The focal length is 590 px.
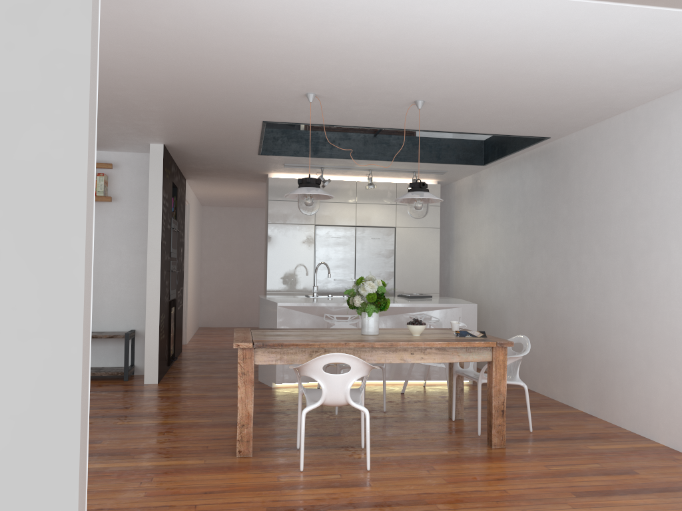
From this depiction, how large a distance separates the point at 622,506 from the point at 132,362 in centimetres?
520

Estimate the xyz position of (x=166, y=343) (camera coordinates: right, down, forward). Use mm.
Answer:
(-1995, 1011, 6765)

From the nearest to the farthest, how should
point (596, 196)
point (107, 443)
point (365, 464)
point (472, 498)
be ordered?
1. point (472, 498)
2. point (365, 464)
3. point (107, 443)
4. point (596, 196)

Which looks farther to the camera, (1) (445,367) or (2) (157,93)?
(1) (445,367)

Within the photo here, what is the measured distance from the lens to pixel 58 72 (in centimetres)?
185

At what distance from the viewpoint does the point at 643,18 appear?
2991 mm

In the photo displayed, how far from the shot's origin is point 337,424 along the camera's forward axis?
15.2 feet

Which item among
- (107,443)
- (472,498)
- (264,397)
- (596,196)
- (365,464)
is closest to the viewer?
(472,498)

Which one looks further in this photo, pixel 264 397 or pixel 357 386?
pixel 357 386

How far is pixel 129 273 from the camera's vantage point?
6.64m

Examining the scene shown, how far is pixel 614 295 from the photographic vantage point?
15.7 feet

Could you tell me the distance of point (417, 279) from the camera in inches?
323

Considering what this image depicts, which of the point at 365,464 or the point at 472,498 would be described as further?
the point at 365,464

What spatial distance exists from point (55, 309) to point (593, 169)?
15.0 ft

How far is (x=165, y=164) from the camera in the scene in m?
6.34

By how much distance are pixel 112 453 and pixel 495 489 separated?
2397 millimetres

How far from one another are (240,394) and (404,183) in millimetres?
5047

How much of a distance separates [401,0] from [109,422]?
3.71 metres

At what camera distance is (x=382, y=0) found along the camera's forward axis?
2.85m

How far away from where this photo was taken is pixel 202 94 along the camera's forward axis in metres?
4.43

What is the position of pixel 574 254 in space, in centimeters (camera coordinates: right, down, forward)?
(212, -1, 538)

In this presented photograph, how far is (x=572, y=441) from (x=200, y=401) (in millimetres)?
3138

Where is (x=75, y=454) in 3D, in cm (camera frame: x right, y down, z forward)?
(-82, 62, 184)
